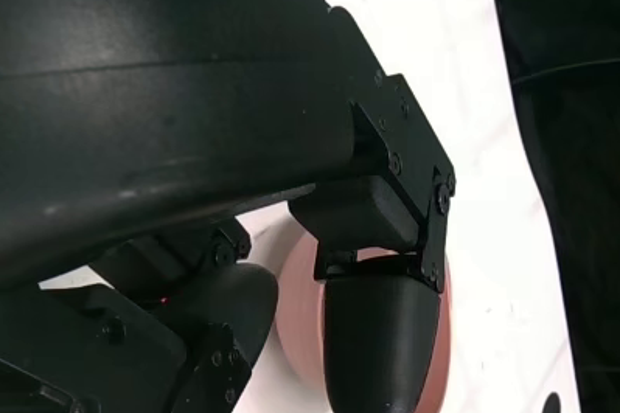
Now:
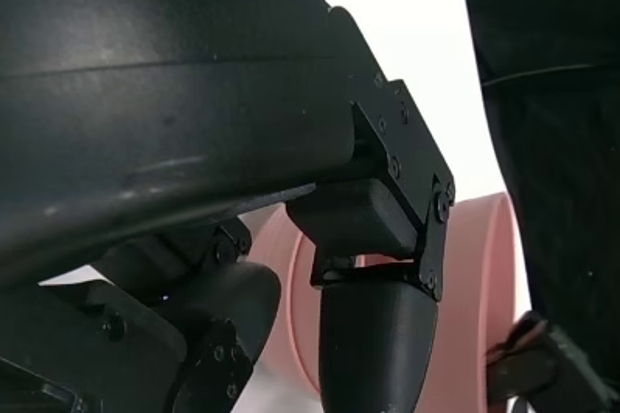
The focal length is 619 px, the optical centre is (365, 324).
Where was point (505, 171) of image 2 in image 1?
[537, 165]
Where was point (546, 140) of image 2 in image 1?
[581, 134]
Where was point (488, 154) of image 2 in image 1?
[518, 148]
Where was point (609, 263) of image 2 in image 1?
out of view
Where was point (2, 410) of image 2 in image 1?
on the gripper
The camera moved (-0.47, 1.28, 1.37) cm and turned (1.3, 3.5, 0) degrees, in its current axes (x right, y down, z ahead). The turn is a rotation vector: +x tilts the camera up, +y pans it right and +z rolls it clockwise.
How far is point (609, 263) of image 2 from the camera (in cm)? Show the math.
Same point in image 1: out of view, so can't triangulate
Depth by eye ≈ 90.3 cm
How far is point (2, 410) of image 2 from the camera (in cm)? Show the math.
Same point in image 1: it moves with the camera, so can't triangulate
Depth by eye ≈ 8.5 cm
